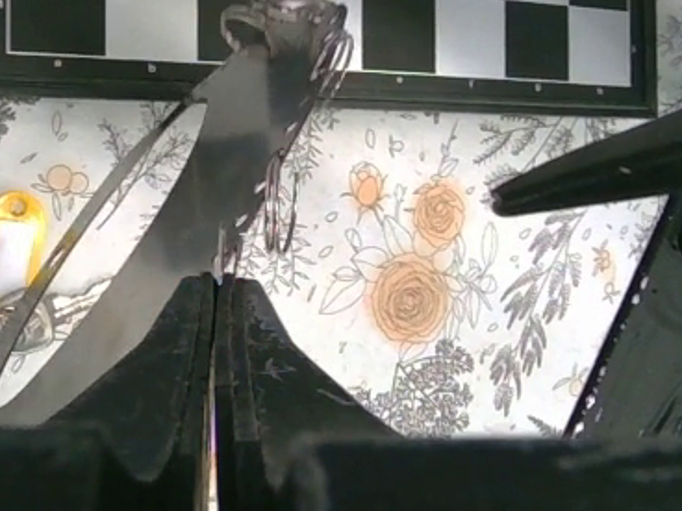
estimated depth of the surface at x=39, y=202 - 297 millimetres.
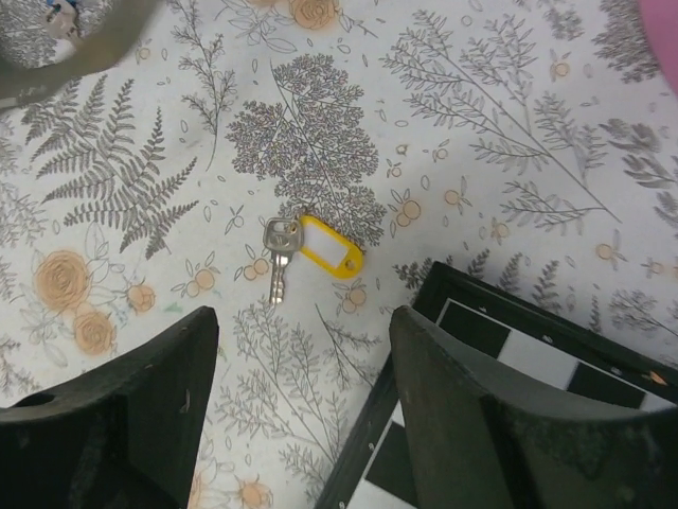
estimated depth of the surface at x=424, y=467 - 109 millimetres.
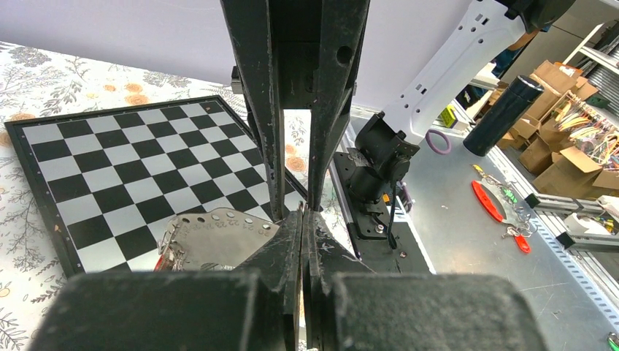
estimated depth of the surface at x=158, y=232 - 370 millimetres.
